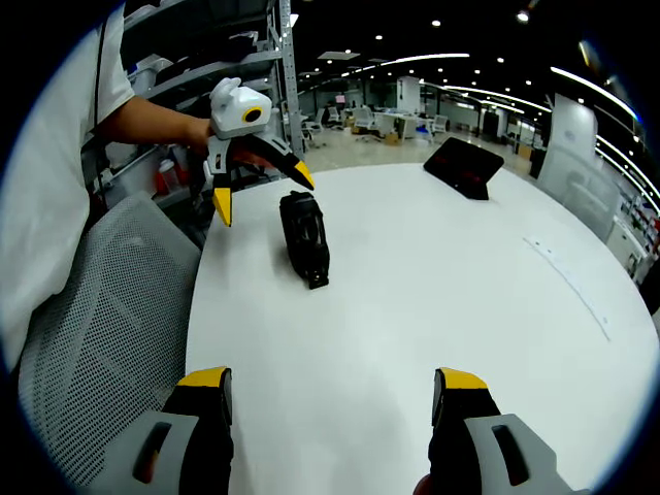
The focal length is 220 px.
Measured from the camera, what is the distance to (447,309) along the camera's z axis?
0.217 m

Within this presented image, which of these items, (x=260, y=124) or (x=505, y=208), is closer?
(x=260, y=124)

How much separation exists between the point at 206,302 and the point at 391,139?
4148 millimetres

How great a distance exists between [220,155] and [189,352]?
9.70 inches

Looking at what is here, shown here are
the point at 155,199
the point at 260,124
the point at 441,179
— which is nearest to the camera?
the point at 260,124

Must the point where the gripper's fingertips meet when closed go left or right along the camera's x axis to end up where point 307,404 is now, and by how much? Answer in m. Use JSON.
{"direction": "left", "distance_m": 0.025}

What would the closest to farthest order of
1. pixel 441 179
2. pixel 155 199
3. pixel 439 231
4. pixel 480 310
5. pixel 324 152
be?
pixel 480 310
pixel 439 231
pixel 441 179
pixel 155 199
pixel 324 152

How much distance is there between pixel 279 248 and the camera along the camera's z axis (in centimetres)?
31.0

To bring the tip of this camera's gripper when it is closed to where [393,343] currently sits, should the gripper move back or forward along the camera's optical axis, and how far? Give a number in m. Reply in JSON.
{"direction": "forward", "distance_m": 0.068}

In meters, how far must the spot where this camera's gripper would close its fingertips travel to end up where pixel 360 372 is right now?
0.063

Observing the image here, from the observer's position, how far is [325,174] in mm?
531

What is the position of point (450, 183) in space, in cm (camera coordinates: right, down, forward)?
(29.9, -20.3, 47.6)

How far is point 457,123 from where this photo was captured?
4.022 metres

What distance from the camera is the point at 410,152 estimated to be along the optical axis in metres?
3.122

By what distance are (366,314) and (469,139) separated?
5533 mm

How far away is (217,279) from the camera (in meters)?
0.266

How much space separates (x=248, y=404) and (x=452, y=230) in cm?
37.6

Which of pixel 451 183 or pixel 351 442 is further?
pixel 451 183

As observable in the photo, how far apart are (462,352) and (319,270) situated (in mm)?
180

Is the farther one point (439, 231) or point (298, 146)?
point (298, 146)

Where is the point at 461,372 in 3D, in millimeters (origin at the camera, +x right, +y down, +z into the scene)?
(57, 49, 76)

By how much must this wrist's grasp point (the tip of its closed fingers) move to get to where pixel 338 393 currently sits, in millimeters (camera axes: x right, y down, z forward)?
(1, 49, 35)

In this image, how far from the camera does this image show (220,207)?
0.236m

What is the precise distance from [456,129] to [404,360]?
19.642ft

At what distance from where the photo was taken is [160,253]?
24.3 cm

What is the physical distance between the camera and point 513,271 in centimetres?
25.2

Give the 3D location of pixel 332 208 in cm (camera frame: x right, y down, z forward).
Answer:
(-0.1, -9.7, 38.9)
